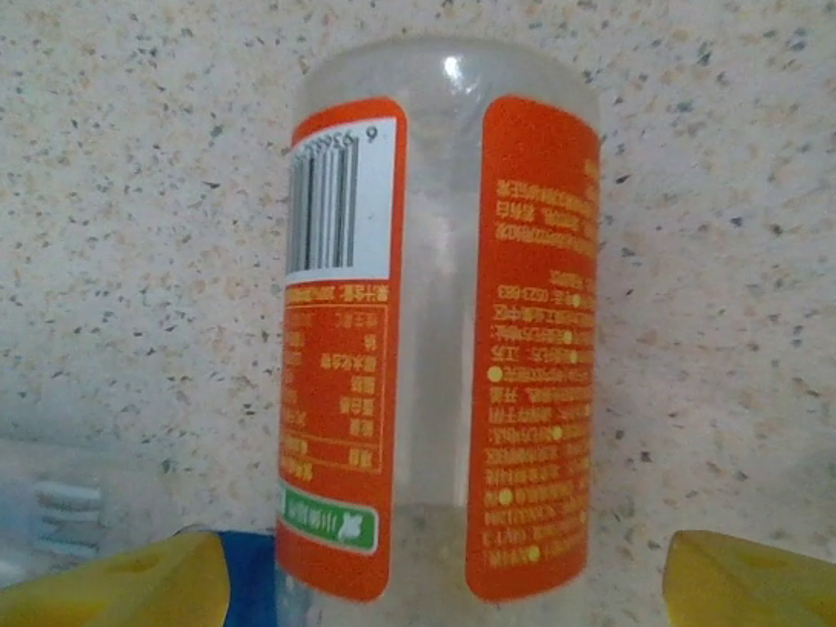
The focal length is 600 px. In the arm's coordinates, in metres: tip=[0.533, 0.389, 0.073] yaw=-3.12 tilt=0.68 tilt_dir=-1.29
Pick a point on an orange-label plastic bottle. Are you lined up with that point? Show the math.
Orange-label plastic bottle: at (437, 351)
Spot straight below the gripper: (444, 563)
Gap right in the picture ≈ 0.003 m
Gap up in the picture ≈ 0.032 m
Picture right, in the arm's axes = (cos(yaw), sin(yaw)) = (cos(-3.12), sin(-3.12)) = (-1.000, -0.022)
Picture up, in the arm's axes = (-sin(yaw), cos(yaw)) = (0.022, -1.000)
Move = gap right · picture right + gap up · picture up = 0.003 · (-1.000, -0.022) + 0.032 · (0.022, -1.000) = (-0.002, -0.032) m
New position = tip + move = (0.533, 0.389) + (-0.002, -0.032) = (0.531, 0.357) m
Length of the move = √((-0.002)² + (-0.032)²) = 0.032 m
Lined up (within 0.02 m)? 0.032 ≥ 0.02, so no
